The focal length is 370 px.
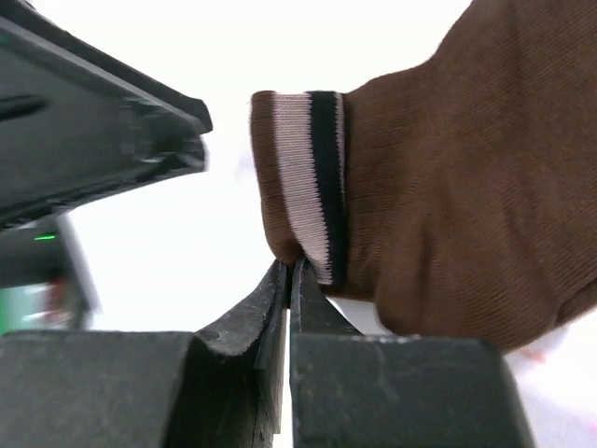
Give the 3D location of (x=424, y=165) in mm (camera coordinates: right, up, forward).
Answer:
(37, 17, 113)

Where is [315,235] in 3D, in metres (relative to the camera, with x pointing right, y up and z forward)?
(0.003, -0.005, 0.132)

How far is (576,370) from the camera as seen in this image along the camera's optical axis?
99 millimetres

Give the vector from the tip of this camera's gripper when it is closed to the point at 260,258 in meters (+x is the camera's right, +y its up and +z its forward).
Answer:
(-0.017, 0.001, 0.034)

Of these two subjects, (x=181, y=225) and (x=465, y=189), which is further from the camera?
(x=181, y=225)

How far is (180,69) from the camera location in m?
0.225

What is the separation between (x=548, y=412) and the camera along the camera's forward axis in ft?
0.341

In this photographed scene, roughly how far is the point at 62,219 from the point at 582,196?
1.449 ft

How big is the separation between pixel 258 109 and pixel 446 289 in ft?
0.272

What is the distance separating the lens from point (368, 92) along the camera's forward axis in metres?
0.126

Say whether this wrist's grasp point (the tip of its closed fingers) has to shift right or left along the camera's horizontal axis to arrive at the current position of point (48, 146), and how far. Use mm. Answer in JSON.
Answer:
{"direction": "left", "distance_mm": 53}

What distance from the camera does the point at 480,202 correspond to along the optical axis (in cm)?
10.2

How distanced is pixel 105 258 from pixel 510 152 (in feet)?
1.045

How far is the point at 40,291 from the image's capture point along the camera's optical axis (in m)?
0.419

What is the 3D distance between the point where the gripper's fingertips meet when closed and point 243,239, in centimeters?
5.1

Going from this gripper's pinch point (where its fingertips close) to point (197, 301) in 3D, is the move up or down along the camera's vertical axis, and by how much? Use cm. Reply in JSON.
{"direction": "down", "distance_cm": 3.0}

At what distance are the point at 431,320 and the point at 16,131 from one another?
0.118 meters

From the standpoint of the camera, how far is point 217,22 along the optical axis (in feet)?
0.650

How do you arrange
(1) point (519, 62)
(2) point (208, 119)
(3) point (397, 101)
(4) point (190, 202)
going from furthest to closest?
(4) point (190, 202) > (2) point (208, 119) > (3) point (397, 101) > (1) point (519, 62)

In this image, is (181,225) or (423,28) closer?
(423,28)

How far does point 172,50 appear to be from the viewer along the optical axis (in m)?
0.230

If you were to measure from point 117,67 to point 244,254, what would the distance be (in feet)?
0.331

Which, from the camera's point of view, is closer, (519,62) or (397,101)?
(519,62)

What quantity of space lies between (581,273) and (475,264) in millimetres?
24

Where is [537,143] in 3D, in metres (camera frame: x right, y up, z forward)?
(0.060, 0.020, 0.094)

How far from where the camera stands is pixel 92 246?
33.4cm

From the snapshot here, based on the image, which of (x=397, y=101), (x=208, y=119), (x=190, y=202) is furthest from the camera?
(x=190, y=202)
